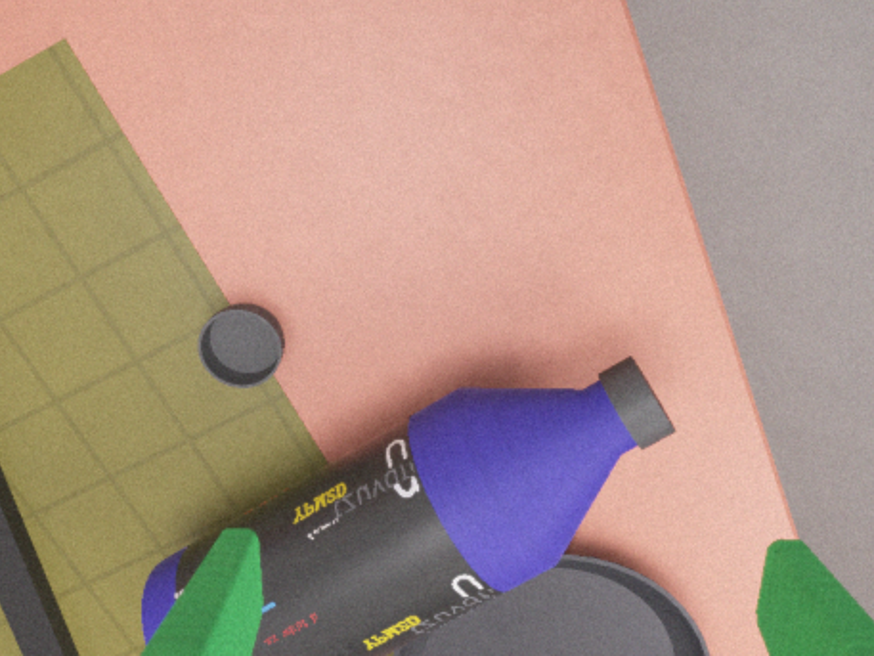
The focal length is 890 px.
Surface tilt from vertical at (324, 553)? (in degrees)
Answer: 53°
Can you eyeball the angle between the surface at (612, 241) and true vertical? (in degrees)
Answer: 90°
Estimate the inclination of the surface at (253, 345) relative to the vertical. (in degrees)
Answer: 90°
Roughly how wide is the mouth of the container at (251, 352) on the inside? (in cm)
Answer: 2.8 cm
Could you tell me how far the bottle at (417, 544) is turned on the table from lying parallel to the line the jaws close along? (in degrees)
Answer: 34°
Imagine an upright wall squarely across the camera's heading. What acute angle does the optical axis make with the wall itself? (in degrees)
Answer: 20°
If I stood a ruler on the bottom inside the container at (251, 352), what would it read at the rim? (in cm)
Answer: 1.0 cm
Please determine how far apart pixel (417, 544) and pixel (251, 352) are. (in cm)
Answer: 10.0 cm
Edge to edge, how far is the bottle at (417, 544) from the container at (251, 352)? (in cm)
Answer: 3.8 cm
